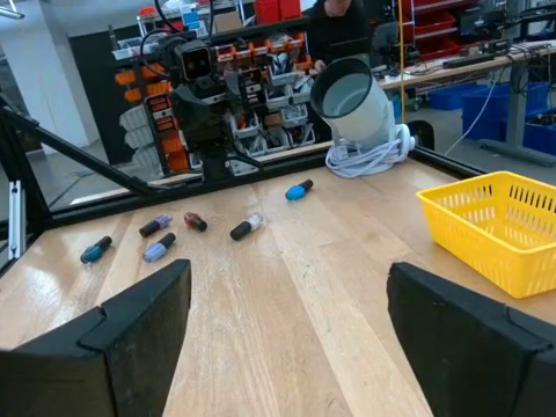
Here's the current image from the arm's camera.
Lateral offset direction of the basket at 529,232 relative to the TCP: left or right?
right

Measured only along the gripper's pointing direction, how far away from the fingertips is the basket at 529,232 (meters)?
approximately 0.265m

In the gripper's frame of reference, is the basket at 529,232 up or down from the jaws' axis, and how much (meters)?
0.104m down

